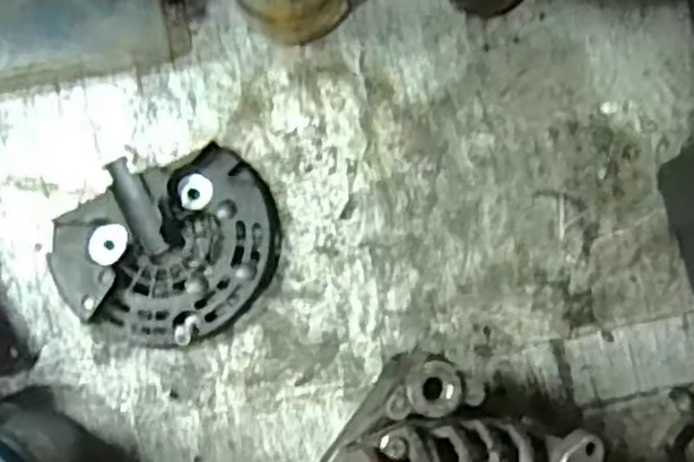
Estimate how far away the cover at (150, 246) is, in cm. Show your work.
Edges: (47, 256), (279, 256)
True span ≈ 12.7 cm
Span in pixels = 279 − 47 = 232 px
Focal length ≈ 790 px
Distance = focal length × true span ÷ span in pixels = 790 × 12.7 ÷ 232 = 43.2 cm
